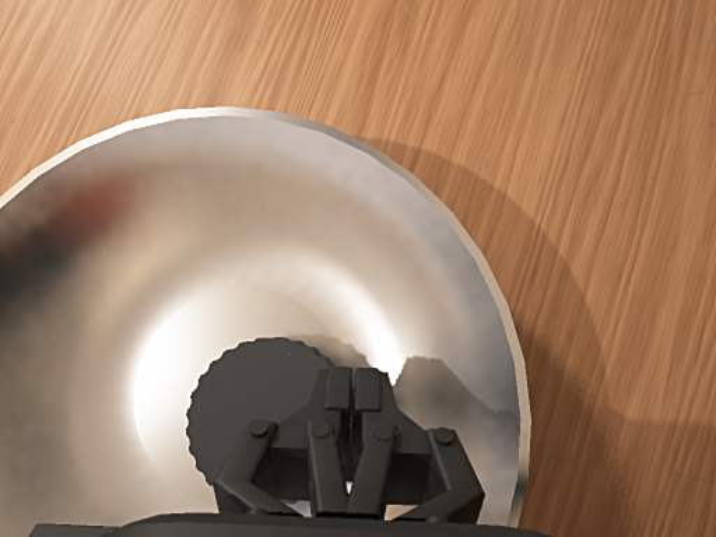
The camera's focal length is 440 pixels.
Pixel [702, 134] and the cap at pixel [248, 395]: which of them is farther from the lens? Pixel [702, 134].
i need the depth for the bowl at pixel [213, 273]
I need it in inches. 7 inches.
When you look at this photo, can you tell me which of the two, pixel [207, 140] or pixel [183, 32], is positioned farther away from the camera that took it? Pixel [183, 32].
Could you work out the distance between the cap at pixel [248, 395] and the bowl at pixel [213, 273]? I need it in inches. 2 inches.
